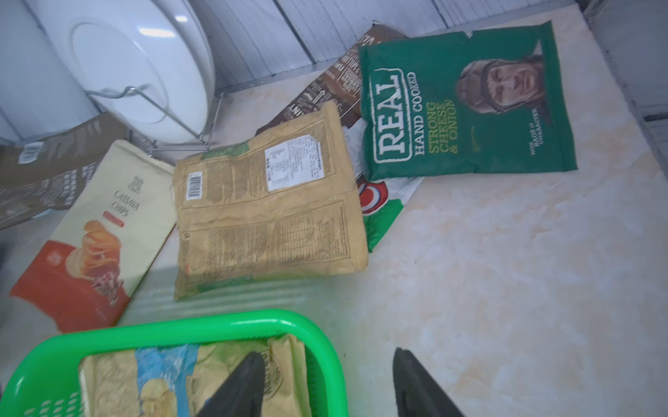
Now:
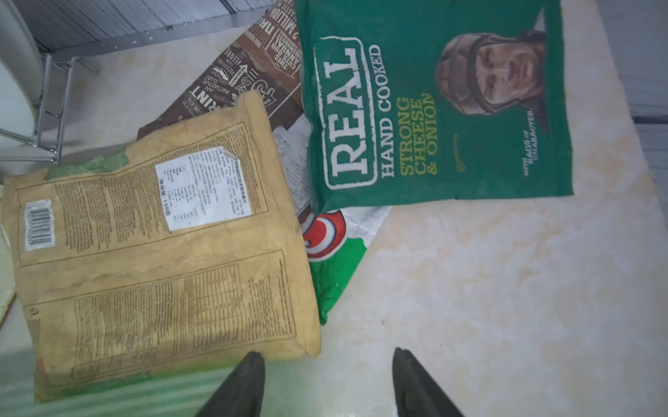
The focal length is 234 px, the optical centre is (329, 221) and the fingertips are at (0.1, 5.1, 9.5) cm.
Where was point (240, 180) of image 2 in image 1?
[318, 155]
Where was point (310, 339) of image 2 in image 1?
[360, 259]
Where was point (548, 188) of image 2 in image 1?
[554, 164]
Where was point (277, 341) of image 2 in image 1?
[336, 260]
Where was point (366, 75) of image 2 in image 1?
[405, 90]
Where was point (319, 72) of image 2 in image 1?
[372, 91]
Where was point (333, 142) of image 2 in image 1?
[381, 133]
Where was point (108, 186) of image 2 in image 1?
[234, 164]
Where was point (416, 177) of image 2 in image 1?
[441, 154]
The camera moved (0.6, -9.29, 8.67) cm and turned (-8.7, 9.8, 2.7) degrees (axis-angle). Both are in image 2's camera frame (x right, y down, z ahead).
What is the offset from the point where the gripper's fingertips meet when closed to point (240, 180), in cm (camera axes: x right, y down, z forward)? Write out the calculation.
Match in image 1: (318, 155)
Lens distortion: small
With the camera's turn undone = (318, 155) rotated by (8.7, -9.8, -2.7) degrees = (271, 114)
Parallax in y = 114 - 180 = -66 px
Pixels from centre = 114 - 221 = -107 px
Depth = (focal length × move down - pixels from centre × move ahead) / parallax = (234 × (-9.29) - (-107) × 8.67) / (-66) = (-2173.86 - (-927.69)) / (-66) = -1246.17 / (-66) = 18.9 cm
Right of the camera ≈ -7.1 cm
Down from the camera ≈ -3.1 cm
From the fingertips = (right, down, depth) - fingertips = (-7.1, -3.1, 18.9) - (0.1, 5.1, 9.5) = (-7.2, -8.2, 9.4) cm
Would closing now pinch that exact spot? no
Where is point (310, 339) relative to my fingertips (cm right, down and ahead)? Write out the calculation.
Match in image 1: (360, 259)
Lens distortion: small
With the camera's turn undone = (360, 259) rotated by (8.7, -9.8, -2.7) degrees = (320, 222)
Parallax in y = 222 - 339 = -117 px
Pixels from centre = 222 - 221 = 1 px
Depth = (focal length × move down - pixels from centre × move ahead) / parallax = (234 × (-9.29) - 1 × 8.67) / (-117) = (-2173.86 - 8.67) / (-117) = -2182.53 / (-117) = 18.7 cm
Right of the camera ≈ -1.5 cm
Down from the camera ≈ 8.7 cm
From the fingertips = (right, down, depth) - fingertips = (-1.5, 8.7, 18.7) - (0.1, 5.1, 9.5) = (-1.6, 3.6, 9.2) cm
Would closing now pinch that exact spot? no
